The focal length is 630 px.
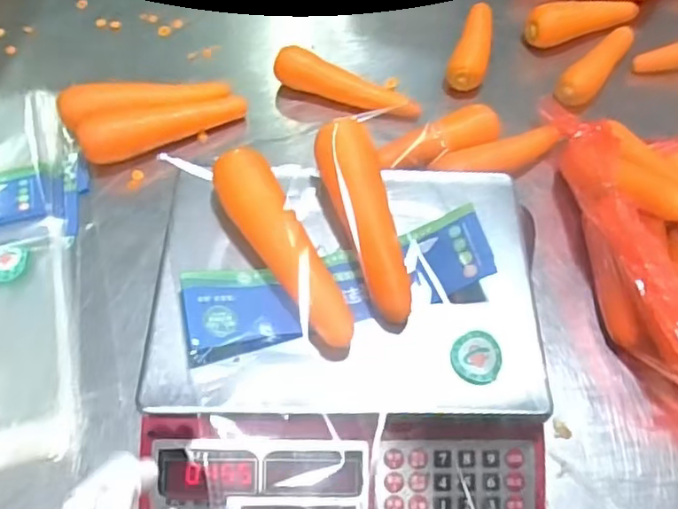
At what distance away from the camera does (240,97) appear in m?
0.734

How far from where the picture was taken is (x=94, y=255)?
62.4cm

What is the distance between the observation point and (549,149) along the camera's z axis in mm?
704

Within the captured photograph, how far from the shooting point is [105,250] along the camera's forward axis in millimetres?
627

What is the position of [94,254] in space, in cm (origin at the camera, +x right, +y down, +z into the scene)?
(-24.4, 0.0, 62.6)

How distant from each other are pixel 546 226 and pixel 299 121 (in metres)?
0.303

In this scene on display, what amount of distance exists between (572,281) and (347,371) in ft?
0.949

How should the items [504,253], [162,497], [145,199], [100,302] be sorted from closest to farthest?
[162,497]
[504,253]
[100,302]
[145,199]

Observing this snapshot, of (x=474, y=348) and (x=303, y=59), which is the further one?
(x=303, y=59)

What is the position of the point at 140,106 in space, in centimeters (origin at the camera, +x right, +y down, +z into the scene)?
(-21.4, -15.9, 67.4)

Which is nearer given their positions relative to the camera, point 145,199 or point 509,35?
point 145,199

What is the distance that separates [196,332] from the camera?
45.0cm

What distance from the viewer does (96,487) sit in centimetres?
35.7

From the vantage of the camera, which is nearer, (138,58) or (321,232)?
(321,232)

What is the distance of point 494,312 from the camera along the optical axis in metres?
0.479

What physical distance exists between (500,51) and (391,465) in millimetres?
554

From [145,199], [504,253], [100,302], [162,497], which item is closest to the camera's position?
[162,497]

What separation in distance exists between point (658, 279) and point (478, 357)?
0.201m

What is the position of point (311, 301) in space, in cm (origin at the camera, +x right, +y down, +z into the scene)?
(-2.0, 3.4, 45.6)

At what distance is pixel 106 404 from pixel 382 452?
9.80 inches

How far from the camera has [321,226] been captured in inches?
20.63

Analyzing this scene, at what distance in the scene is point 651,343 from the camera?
555mm

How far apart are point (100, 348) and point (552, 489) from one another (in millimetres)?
416
